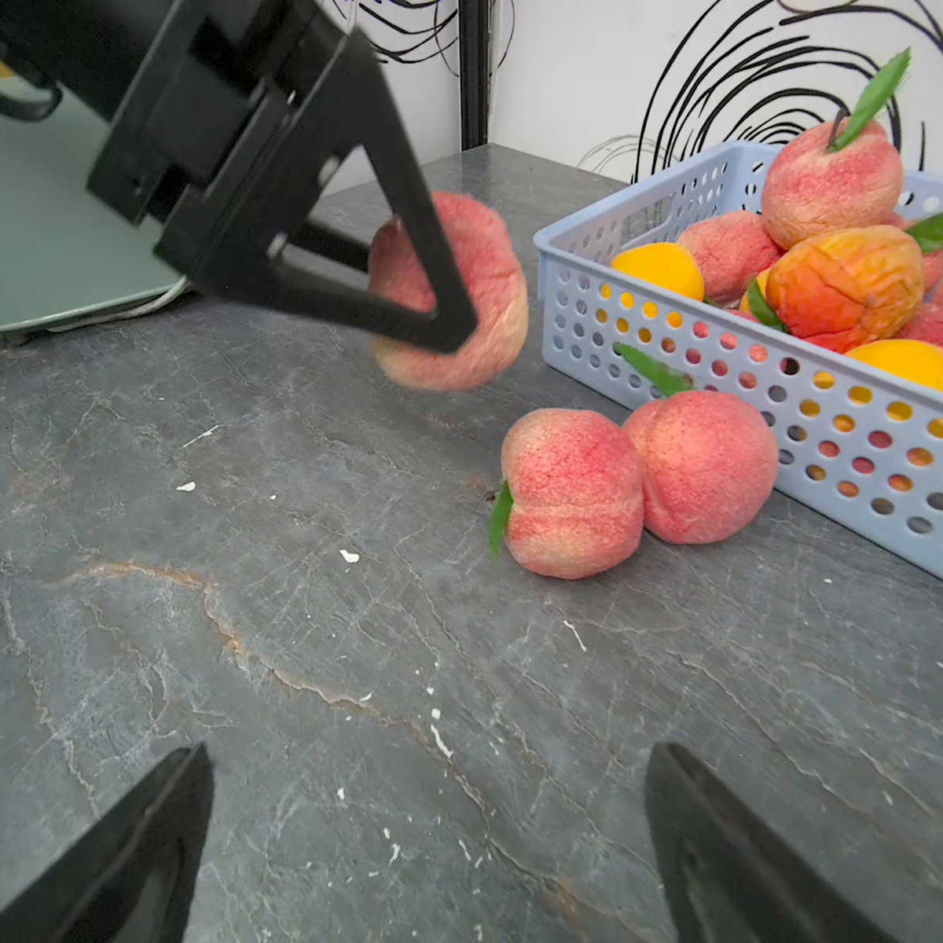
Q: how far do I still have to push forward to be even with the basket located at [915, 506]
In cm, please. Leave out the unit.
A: 14
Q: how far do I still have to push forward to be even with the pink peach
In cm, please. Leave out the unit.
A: 11
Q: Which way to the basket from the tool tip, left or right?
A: right
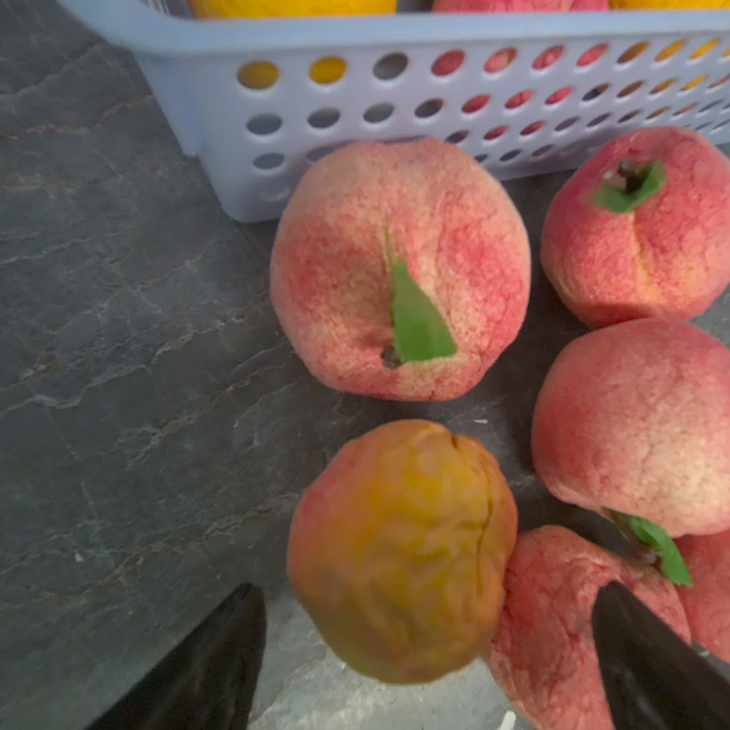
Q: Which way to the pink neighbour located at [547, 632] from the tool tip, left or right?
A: right
